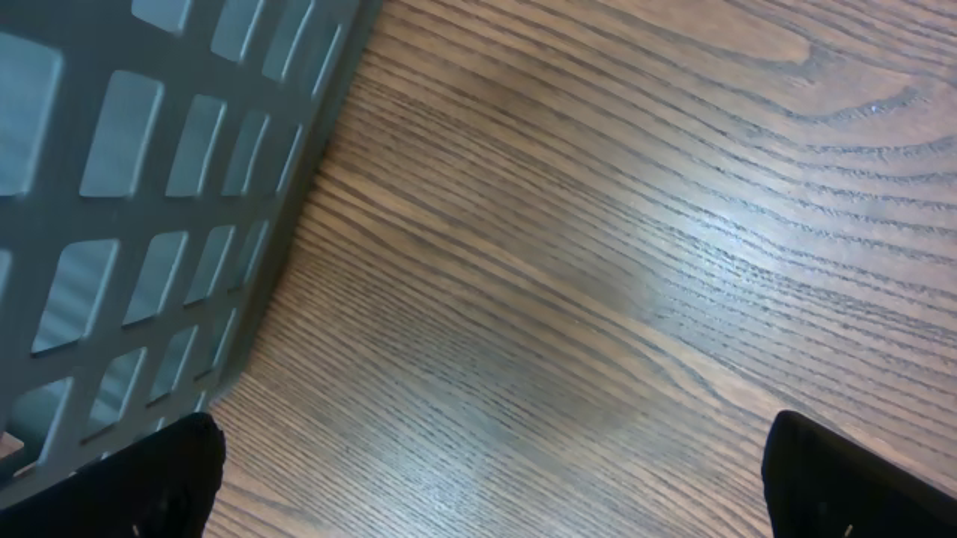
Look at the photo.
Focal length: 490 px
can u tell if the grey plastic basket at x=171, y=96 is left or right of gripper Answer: left
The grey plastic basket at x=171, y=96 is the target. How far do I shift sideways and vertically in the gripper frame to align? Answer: 0.069 meters to the left and 0.060 meters up
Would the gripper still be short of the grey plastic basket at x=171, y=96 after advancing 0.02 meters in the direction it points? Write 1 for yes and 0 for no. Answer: 1
